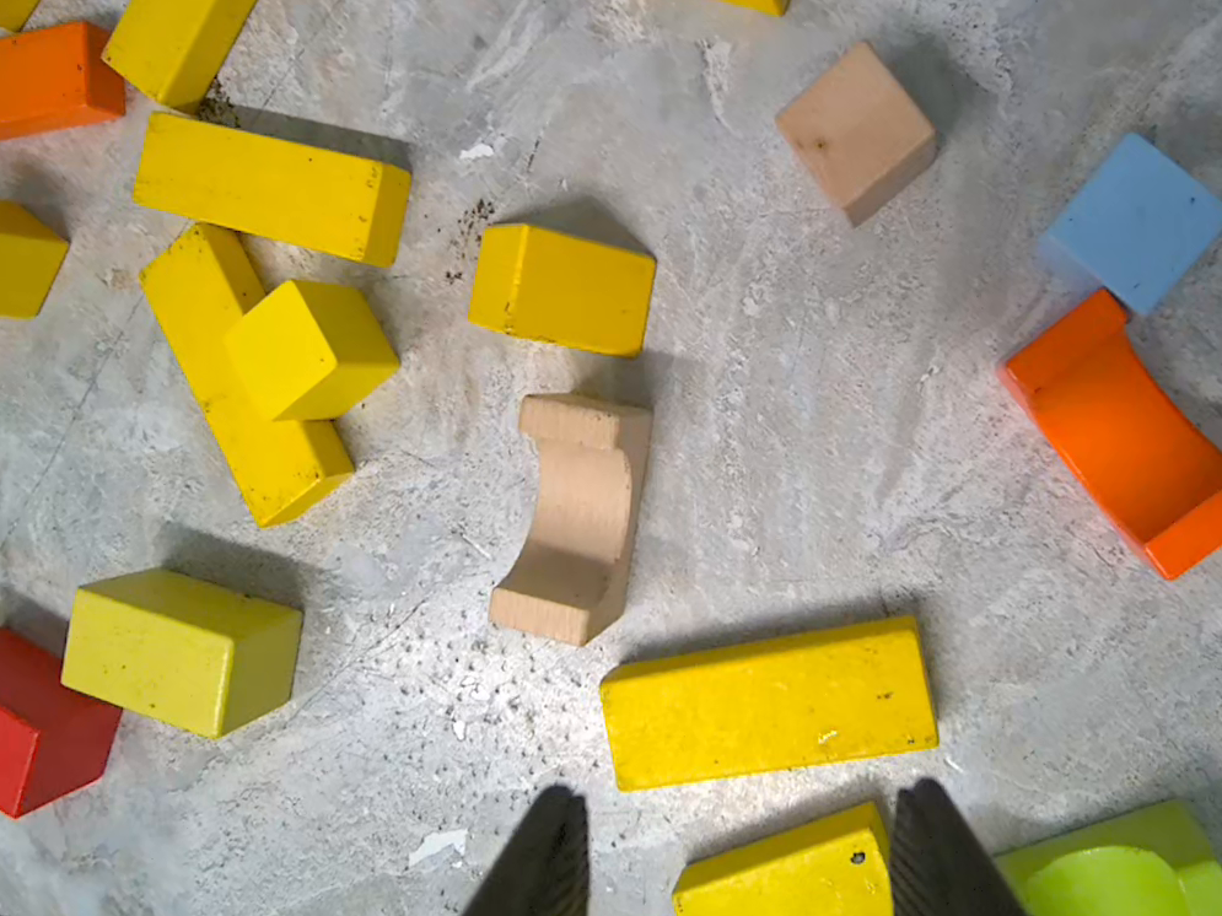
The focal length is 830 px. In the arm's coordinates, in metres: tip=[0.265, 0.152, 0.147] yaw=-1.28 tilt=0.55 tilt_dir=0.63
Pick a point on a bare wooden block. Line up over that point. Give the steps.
Bare wooden block: at (859, 130)
Spot straight below the gripper: (819, 577)
Gap right in the picture ≈ 0.012 m
Gap up in the picture ≈ 0.111 m
Picture right, in the arm's axes = (cos(yaw), sin(yaw)) = (cos(-1.28), sin(-1.28)) = (0.287, -0.958)
Picture up, in the arm's axes = (-sin(yaw), cos(yaw)) = (0.958, 0.287)
Move = gap right · picture right + gap up · picture up = 0.012 · (0.287, -0.958) + 0.111 · (0.958, 0.287) = (0.110, 0.020) m
Target = tip + move = (0.265, 0.152) + (0.110, 0.020) = (0.375, 0.172) m
Length of the move = √(0.110² + 0.020²) = 0.112 m
Lined up to begin with (within 0.02 m)? 0.112 ≥ 0.02, so no
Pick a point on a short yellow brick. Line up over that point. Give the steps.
Short yellow brick: at (187, 652)
Spot straight below the gripper: (819, 577)
Gap right in the picture ≈ -0.182 m
Gap up in the picture ≈ -0.024 m
Picture right, in the arm's axes = (cos(yaw), sin(yaw)) = (cos(-1.28), sin(-1.28)) = (0.287, -0.958)
Picture up, in the arm's axes = (-sin(yaw), cos(yaw)) = (0.958, 0.287)
Move = gap right · picture right + gap up · picture up = -0.182 · (0.287, -0.958) + (-0.024) · (0.958, 0.287) = (-0.075, 0.167) m
Target = tip + move = (0.265, 0.152) + (-0.075, 0.167) = (0.190, 0.319) m
Length of the move = √((-0.075)² + 0.167²) = 0.183 m
Lined up to begin with (within 0.02 m)? 0.183 ≥ 0.02, so no
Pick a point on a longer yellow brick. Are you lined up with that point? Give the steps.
Longer yellow brick: at (809, 698)
Spot straight below the gripper: (819, 577)
Gap right in the picture ≈ -0.001 m
Gap up in the picture ≈ -0.028 m
Picture right, in the arm's axes = (cos(yaw), sin(yaw)) = (cos(-1.28), sin(-1.28)) = (0.287, -0.958)
Picture up, in the arm's axes = (-sin(yaw), cos(yaw)) = (0.958, 0.287)
Move = gap right · picture right + gap up · picture up = -0.001 · (0.287, -0.958) + (-0.028) · (0.958, 0.287) = (-0.027, -0.007) m
Target = tip + move = (0.265, 0.152) + (-0.027, -0.007) = (0.238, 0.145) m
Length of the move = √((-0.027)² + (-0.007)²) = 0.028 m
Lined up (within 0.02 m)? 0.028 ≥ 0.02, so no
